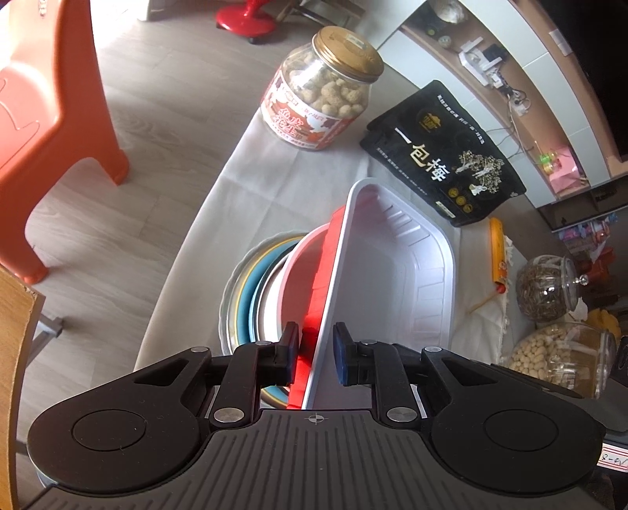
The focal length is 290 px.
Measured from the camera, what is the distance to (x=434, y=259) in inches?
8.46

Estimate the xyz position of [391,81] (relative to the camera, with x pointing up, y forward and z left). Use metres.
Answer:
(0.891, 1.239, -0.382)

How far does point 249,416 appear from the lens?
0.195 ft

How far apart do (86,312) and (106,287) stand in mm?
81

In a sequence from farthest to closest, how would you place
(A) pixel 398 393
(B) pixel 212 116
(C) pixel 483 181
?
(B) pixel 212 116, (C) pixel 483 181, (A) pixel 398 393

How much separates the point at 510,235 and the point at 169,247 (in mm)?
1761

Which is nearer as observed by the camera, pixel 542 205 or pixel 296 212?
pixel 296 212

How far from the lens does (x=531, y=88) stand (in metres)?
1.26

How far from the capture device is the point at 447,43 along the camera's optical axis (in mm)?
1143

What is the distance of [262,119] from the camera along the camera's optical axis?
0.36m

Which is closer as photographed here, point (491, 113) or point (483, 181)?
point (483, 181)

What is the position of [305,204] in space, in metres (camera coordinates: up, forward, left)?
(0.068, 0.361, 0.012)

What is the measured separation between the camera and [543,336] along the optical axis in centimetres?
46.3

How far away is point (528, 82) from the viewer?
4.025 feet

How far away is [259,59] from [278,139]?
2.668 feet

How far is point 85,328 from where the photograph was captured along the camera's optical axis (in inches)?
19.93

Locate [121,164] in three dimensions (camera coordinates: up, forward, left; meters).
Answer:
(0.235, 0.582, 0.476)

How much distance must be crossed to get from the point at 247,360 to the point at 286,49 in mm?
1263

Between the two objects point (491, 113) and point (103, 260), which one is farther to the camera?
point (491, 113)

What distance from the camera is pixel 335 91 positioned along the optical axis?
0.973 ft

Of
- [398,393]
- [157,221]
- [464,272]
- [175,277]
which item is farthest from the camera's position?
[157,221]

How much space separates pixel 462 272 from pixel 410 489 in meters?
0.51

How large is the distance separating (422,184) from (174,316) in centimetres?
39.5
